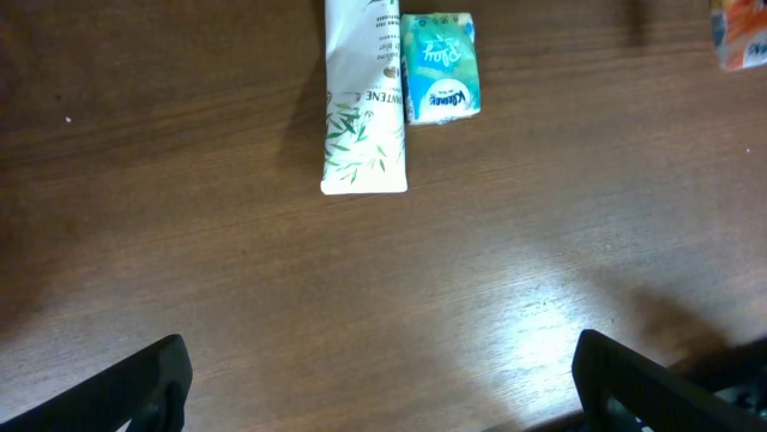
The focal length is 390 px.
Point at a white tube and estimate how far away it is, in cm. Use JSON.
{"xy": [366, 118], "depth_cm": 26.2}
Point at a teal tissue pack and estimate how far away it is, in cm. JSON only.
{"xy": [440, 73], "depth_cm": 28.1}
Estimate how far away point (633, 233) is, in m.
0.368
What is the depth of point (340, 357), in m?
0.318
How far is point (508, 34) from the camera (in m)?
0.320
